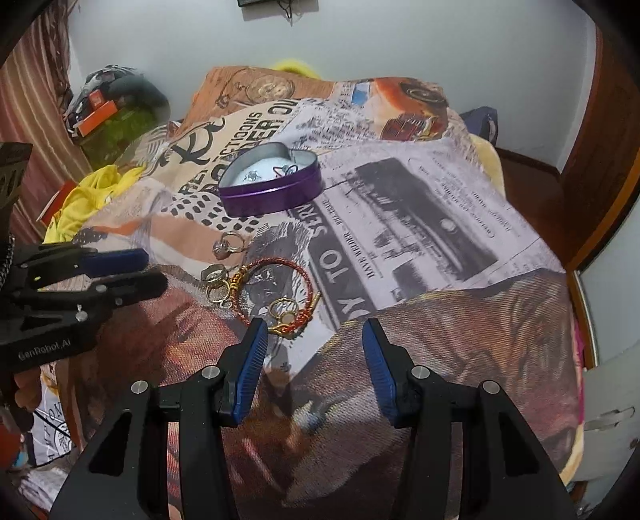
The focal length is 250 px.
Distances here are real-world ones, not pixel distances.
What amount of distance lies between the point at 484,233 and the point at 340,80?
139.0 centimetres

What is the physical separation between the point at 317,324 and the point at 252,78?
0.691 meters

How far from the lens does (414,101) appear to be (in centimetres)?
49.9

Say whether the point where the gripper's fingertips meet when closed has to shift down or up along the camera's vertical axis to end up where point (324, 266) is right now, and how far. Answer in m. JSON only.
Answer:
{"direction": "up", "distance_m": 0.035}

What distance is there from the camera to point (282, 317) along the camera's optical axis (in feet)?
0.508

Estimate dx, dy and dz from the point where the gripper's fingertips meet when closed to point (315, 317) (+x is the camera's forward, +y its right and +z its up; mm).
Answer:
(22, 1, 4)

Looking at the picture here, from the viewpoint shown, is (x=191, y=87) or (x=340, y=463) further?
(x=191, y=87)

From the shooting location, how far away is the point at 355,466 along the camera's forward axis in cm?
9.0

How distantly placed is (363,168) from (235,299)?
0.628ft

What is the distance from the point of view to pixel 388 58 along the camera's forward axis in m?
0.950

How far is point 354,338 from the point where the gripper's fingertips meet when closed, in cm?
2.5

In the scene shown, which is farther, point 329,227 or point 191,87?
point 191,87

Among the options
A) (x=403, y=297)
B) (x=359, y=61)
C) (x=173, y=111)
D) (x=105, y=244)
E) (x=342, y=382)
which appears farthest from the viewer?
(x=173, y=111)

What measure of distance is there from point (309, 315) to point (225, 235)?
0.385ft

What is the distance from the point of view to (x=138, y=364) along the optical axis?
0.127 meters

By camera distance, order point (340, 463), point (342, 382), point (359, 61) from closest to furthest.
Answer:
point (340, 463)
point (342, 382)
point (359, 61)

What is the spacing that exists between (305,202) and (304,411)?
17.8 centimetres

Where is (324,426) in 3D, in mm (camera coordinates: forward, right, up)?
(105, 6, -81)

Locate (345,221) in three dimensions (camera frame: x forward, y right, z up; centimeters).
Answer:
(19.9, 2.7, 3.5)

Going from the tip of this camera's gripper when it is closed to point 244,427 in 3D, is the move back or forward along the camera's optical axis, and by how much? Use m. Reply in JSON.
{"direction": "back", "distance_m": 0.023}

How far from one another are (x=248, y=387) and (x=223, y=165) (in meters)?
0.282

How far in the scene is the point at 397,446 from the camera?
9.3 cm

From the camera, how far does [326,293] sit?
0.161 m

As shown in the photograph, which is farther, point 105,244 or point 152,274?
point 105,244

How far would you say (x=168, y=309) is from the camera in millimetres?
162

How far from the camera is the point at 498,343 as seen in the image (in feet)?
0.383

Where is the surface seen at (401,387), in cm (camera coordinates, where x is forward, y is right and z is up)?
(7.0, 2.9, -4.0)
